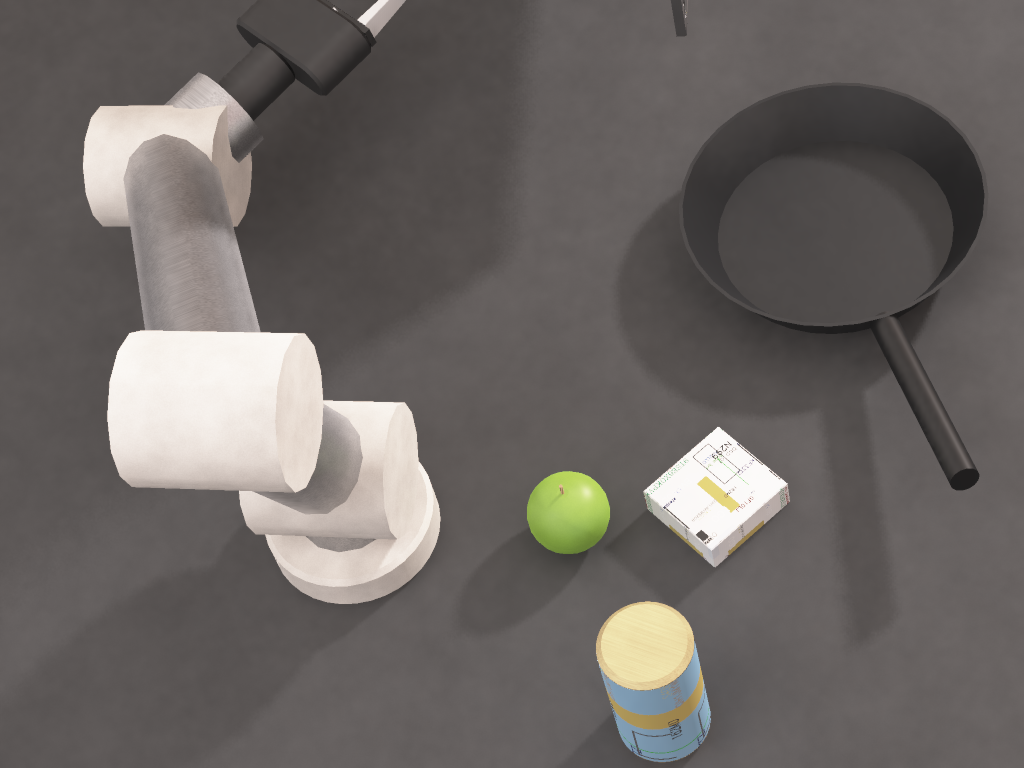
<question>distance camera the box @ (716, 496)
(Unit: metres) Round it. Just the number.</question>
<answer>1.7</answer>
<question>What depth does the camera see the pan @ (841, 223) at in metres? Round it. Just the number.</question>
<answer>1.9</answer>
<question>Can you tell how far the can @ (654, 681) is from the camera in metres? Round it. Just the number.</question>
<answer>1.5</answer>
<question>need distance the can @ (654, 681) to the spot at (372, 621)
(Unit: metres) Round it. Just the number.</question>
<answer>0.3</answer>
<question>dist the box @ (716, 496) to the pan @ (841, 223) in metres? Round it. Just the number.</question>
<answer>0.3</answer>
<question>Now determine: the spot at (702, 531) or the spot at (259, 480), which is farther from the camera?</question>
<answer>spot at (702, 531)</answer>
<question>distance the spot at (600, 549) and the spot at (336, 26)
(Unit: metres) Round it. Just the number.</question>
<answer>0.5</answer>
